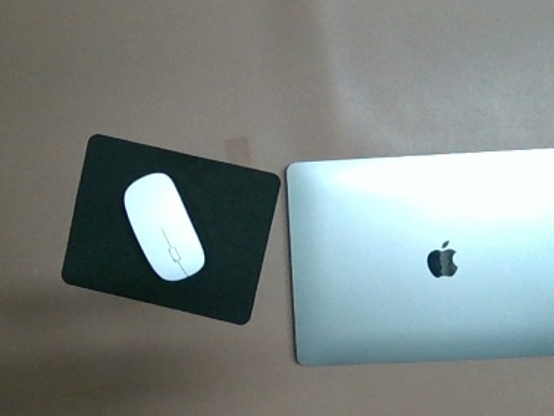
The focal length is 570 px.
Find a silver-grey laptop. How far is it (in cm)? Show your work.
Pixel: (431, 256)
Endpoints: (437, 157), (447, 359)
Size in pixels = √((447 - 437)² + (359 - 157)²) = 202 px
Physical size ≈ 20.8 cm
Depth = focal length · physical size / size in pixels = 570 · 20.8 / 202 = 58.7 cm
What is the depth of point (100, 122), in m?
0.595
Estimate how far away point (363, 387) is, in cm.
60.0
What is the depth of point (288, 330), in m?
0.599
